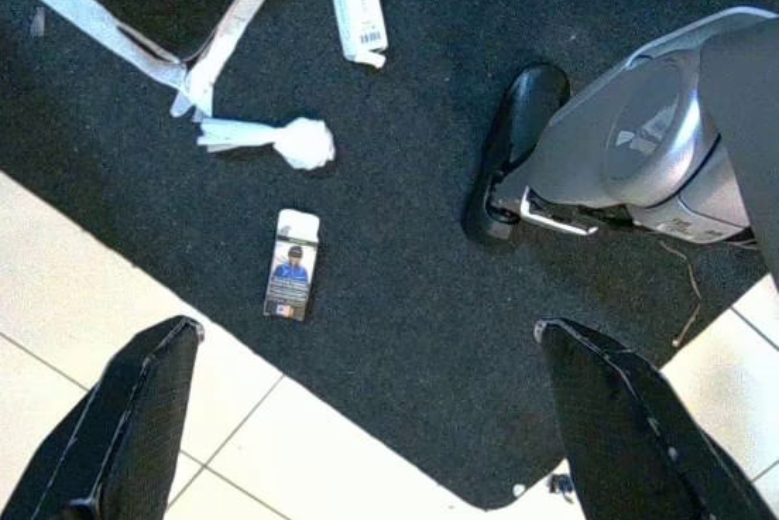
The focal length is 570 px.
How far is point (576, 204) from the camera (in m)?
0.35
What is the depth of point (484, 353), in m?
0.70
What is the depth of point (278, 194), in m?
0.64
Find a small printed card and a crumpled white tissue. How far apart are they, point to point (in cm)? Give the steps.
Small printed card: at (291, 264), depth: about 65.0 cm
Crumpled white tissue: at (285, 140), depth: about 60.1 cm
Difference across the image: about 13.1 cm
Depth difference = 65.0 - 60.1 = 4.9 cm
Straight-line distance = sqrt(difference across the image^2 + depth difference^2) = sqrt(13.1^2 + 4.9^2) = 14.0 cm
